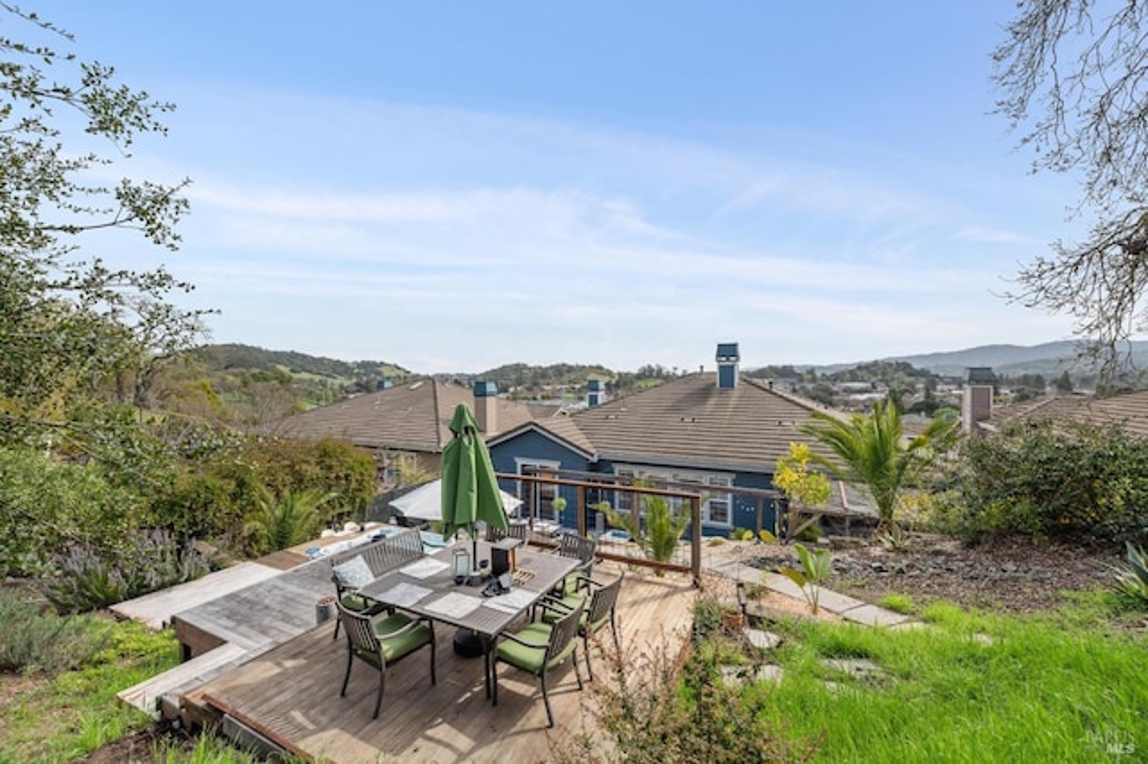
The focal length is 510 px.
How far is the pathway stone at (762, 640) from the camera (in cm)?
470.9
